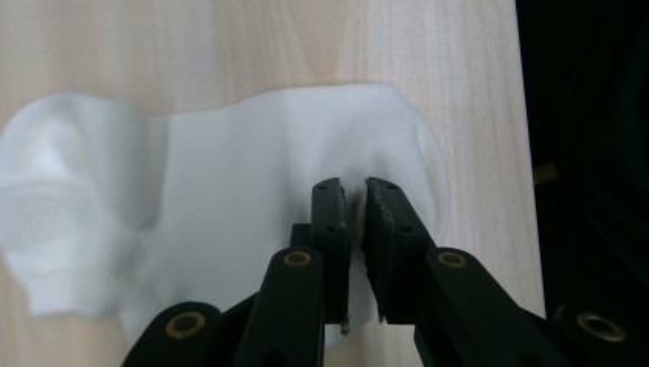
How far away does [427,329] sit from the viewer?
0.07m

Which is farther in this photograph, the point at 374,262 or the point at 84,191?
the point at 84,191

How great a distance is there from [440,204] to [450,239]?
0.52 inches

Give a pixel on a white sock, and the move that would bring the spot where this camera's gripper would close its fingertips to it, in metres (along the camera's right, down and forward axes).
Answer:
(230, 176), offset (-0.043, -0.009, 0.004)

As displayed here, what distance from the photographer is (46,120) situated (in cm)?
11.6

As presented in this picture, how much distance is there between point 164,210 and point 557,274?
238 millimetres

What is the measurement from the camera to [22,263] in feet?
0.39

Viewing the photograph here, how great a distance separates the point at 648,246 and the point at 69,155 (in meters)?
0.28

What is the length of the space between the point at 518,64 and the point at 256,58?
0.09 meters

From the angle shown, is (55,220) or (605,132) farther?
(605,132)

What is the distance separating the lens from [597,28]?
0.614ft

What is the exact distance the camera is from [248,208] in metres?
0.12

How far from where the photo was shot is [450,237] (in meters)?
0.12

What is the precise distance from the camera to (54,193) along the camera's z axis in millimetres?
117

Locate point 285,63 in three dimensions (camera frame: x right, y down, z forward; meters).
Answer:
(-0.013, -0.042, 0.115)

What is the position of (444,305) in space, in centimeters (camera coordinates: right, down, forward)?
(2.2, 2.2, 6.1)

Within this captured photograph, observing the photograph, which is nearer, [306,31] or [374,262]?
[374,262]

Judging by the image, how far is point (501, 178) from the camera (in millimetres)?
117
